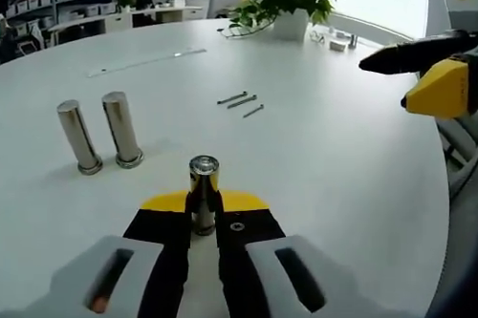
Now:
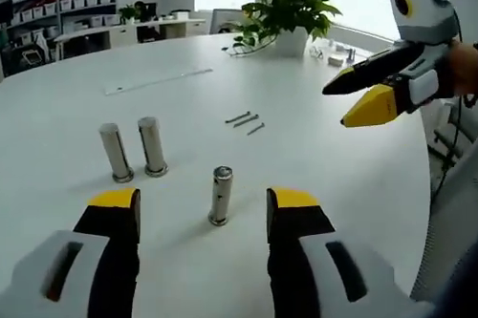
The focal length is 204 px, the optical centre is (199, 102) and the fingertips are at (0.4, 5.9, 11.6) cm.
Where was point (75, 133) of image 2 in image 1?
[48, 118]
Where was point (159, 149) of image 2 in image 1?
[131, 134]
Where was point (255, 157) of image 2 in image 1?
[251, 142]
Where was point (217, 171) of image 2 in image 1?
[195, 162]
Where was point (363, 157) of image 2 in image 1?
[373, 148]
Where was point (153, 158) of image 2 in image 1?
[124, 145]
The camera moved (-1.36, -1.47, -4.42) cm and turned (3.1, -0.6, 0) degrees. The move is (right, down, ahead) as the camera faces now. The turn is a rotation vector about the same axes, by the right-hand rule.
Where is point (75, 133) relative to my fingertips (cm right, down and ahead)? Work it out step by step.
In image 1: (48, 118)
Lens distortion: too large to triangulate
Estimated depth ≈ 27.9 cm
Right of the camera ≈ -19.9 cm
Down from the camera ≈ 4.9 cm
From the fingertips = (right, down, depth) - fingertips = (-19.9, 4.9, 27.9) - (0.4, 5.9, 11.6) = (-20.3, -1.0, 16.3) cm
Would closing now pinch that exact spot? no
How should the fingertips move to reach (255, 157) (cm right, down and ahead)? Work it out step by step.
In image 1: (251, 142)
Lens distortion: small
With the camera's turn undone = (251, 142) rotated by (-3.1, 0.6, 0) degrees = (254, 154)
Parallax in y = 154 - 157 = -3 px, too small to triangulate
Estimated depth ≈ 23.9 cm
Right of the camera ≈ 7.0 cm
Down from the camera ≈ 6.7 cm
From the fingertips = (right, down, depth) - fingertips = (7.0, 6.7, 23.9) - (0.4, 5.9, 11.6) = (6.6, 0.8, 12.3) cm
Would closing now pinch that exact spot? no
